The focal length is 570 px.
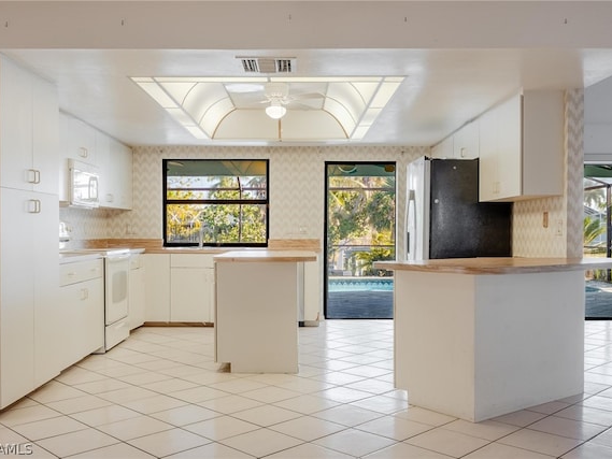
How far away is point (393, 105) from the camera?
4699 mm

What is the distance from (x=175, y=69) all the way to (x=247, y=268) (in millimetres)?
1500

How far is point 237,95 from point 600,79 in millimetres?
3389

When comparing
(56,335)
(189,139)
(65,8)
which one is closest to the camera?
(65,8)

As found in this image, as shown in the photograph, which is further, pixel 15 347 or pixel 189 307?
pixel 189 307

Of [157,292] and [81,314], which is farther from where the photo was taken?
[157,292]

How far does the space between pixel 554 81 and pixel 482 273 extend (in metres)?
1.75

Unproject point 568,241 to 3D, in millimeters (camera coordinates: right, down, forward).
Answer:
(1944, 88, 4235)

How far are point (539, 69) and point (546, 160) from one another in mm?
875

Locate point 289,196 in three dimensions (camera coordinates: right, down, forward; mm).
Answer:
(-201, -414, 7069)

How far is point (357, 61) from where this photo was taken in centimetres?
350

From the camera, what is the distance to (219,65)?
357 cm

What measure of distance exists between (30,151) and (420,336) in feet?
8.83

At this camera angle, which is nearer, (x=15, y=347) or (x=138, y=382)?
(x=15, y=347)

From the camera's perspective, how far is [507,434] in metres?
2.96

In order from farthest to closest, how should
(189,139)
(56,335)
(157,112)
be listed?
(189,139), (157,112), (56,335)

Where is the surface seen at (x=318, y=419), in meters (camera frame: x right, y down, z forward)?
(0.07, 1.06, 3.17)

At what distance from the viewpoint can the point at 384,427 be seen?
3.05 metres

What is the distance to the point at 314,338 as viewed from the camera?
227 inches

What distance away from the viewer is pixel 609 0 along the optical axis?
329 centimetres

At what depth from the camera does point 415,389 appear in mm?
3468

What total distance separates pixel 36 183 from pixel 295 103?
10.8 ft

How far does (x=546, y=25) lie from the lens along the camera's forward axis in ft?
10.8
